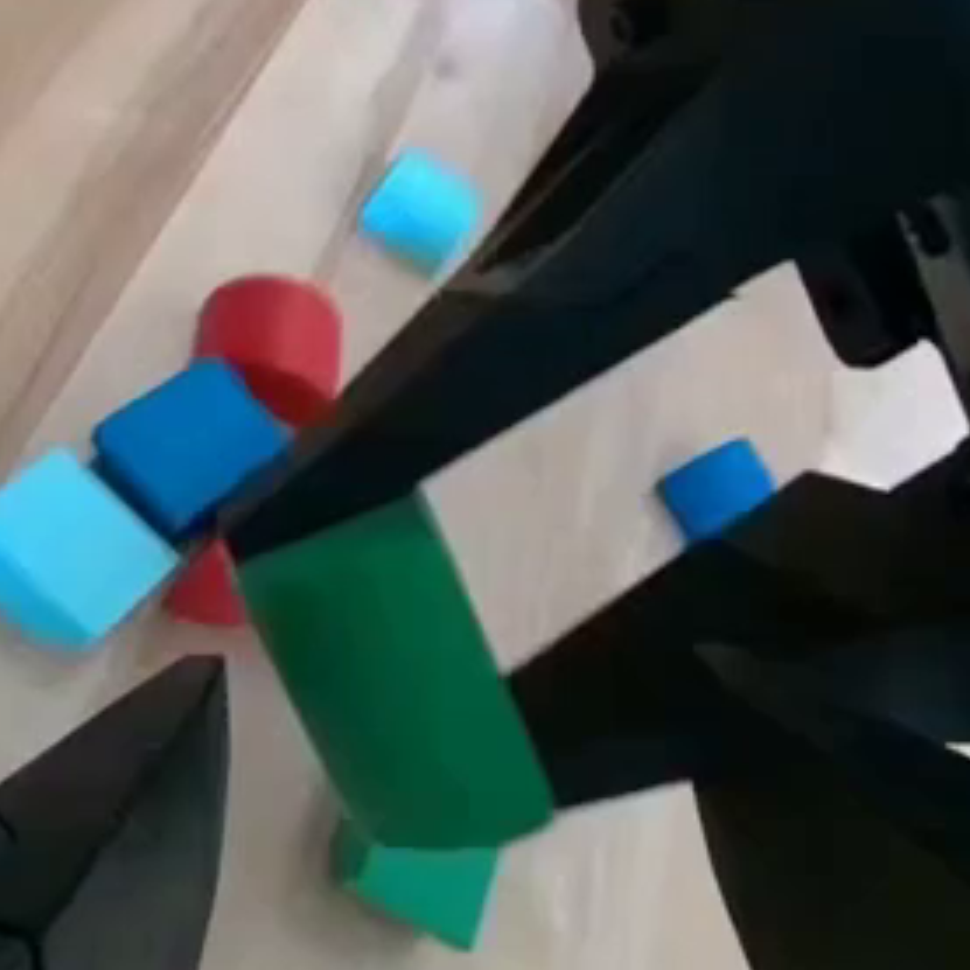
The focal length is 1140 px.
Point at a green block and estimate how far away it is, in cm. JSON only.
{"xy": [355, 600], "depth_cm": 10.8}
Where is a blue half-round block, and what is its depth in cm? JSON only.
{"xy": [68, 562], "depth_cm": 23.0}
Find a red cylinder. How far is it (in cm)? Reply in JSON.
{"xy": [271, 327], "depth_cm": 28.3}
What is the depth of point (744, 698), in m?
0.094
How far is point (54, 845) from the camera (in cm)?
6.9
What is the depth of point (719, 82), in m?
0.098
